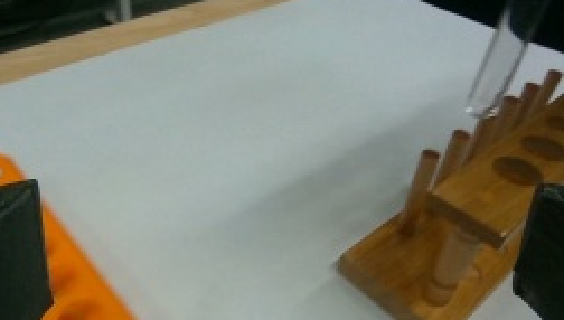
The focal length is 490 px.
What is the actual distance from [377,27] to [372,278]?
381mm

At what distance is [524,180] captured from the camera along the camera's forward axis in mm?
232

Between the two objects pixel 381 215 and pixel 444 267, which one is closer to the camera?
pixel 444 267

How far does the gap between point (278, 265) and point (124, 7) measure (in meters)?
1.797

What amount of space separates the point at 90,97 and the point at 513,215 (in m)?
0.330

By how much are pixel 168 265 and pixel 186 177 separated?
7.8cm

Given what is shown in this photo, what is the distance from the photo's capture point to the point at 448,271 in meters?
0.243

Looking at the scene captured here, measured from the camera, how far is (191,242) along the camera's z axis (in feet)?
0.950

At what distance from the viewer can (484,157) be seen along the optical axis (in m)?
0.243

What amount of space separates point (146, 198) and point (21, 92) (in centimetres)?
17.6

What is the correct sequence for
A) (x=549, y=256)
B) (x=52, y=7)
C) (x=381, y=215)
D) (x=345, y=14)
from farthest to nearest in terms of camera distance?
(x=52, y=7) → (x=345, y=14) → (x=381, y=215) → (x=549, y=256)

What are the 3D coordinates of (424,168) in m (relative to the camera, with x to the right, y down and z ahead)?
(0.075, 0.005, 0.267)

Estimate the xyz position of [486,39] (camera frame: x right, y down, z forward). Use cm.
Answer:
(23.0, -13.7, 58.2)

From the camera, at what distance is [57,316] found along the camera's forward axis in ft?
0.611

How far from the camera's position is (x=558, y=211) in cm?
7.9

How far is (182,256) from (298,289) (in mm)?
70

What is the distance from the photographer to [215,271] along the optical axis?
275 millimetres

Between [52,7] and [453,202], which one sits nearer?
[453,202]

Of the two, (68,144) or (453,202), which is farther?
(68,144)

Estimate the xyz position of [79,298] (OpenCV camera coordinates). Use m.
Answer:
(-0.085, 0.058, 0.195)

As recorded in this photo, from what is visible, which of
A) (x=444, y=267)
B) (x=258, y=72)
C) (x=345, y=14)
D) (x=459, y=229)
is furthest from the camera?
(x=345, y=14)

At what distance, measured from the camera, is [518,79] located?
507mm

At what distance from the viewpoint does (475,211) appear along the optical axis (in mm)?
210
